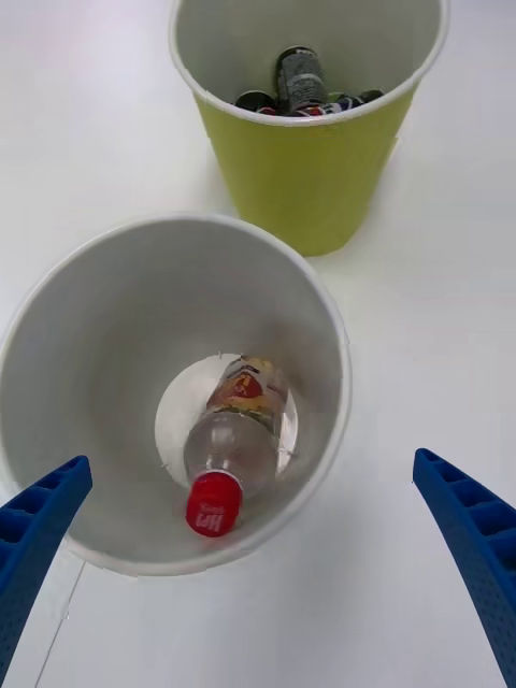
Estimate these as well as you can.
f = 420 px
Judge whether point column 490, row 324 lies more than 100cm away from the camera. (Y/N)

N.

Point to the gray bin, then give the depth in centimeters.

column 324, row 313, 24.6cm

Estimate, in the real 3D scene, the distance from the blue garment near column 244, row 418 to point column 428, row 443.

Not in this picture.

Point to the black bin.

Not visible.

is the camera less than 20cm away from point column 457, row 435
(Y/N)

N.

